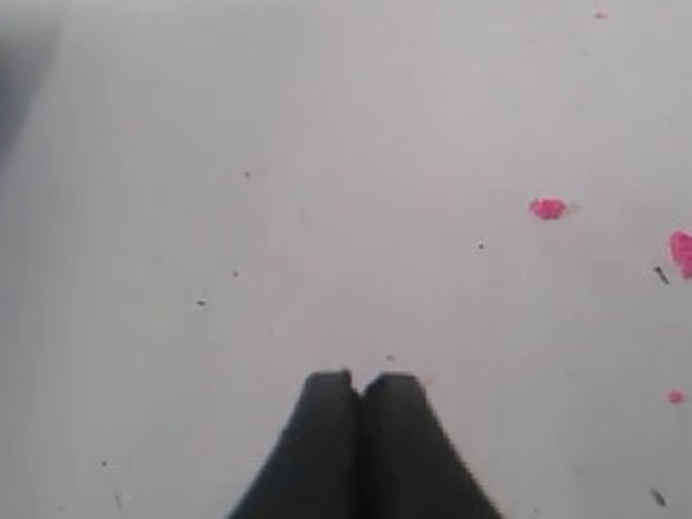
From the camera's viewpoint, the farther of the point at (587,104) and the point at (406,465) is the point at (587,104).
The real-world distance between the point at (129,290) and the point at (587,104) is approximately 17.7 centimeters.
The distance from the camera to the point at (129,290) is 33.8 centimeters.
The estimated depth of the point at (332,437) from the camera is 10.0 centimeters.
